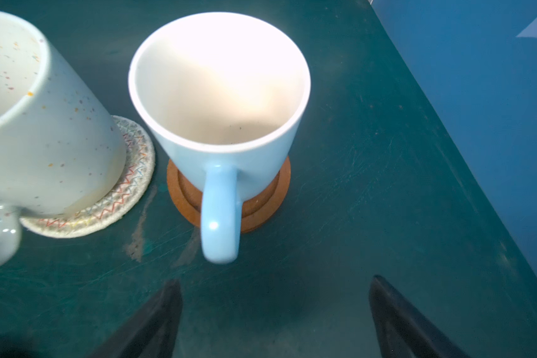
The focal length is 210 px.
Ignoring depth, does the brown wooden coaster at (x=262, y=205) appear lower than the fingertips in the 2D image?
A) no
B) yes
A
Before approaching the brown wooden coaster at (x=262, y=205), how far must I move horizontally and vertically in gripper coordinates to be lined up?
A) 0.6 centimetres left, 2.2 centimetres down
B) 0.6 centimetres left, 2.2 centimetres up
A
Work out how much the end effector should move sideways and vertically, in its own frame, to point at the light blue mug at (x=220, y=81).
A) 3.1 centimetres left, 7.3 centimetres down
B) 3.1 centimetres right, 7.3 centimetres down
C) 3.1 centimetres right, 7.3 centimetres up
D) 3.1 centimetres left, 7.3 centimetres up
D
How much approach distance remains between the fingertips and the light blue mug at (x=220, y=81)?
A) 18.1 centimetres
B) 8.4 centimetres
B
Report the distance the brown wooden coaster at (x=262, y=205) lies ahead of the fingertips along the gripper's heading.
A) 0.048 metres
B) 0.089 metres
B
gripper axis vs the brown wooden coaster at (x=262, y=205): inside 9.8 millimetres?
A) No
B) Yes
A
